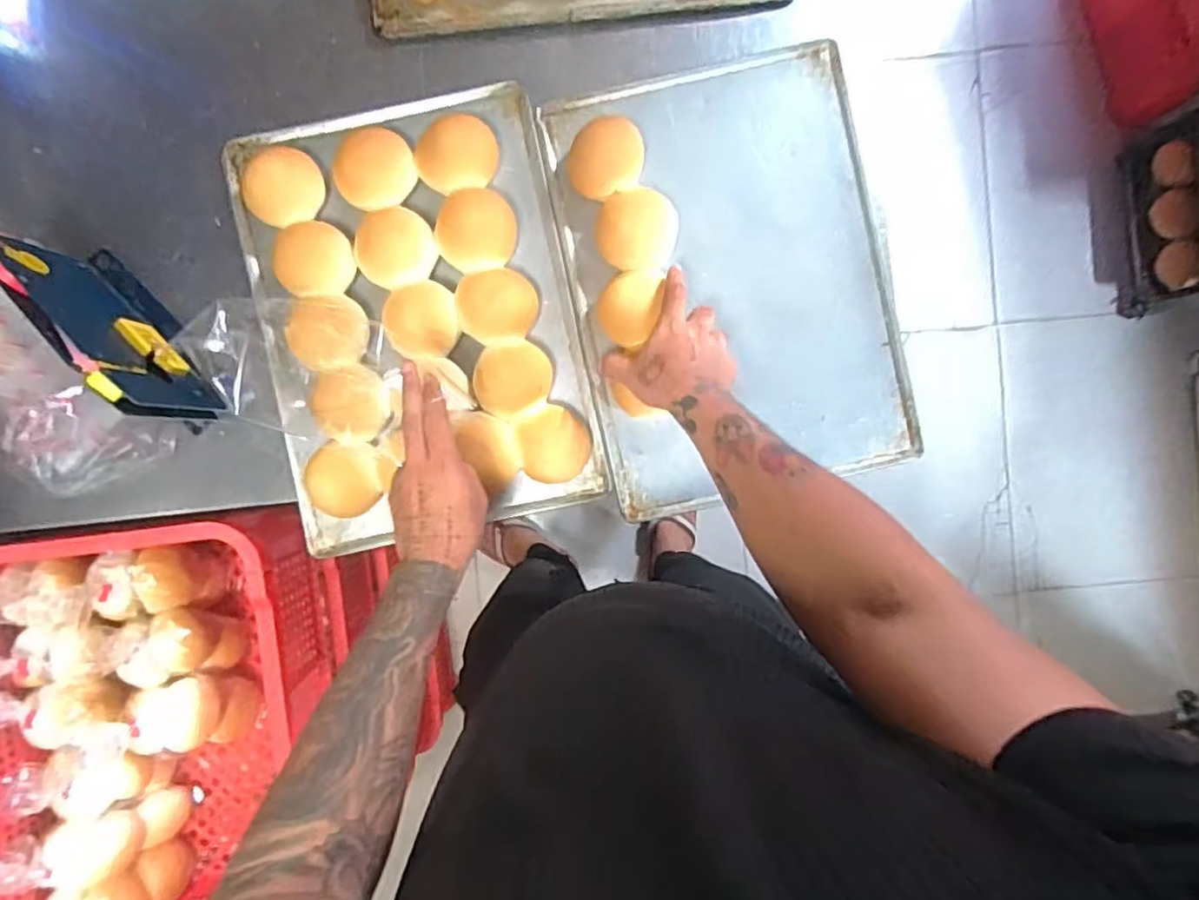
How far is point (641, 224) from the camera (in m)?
0.645
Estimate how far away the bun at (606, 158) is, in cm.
66.6
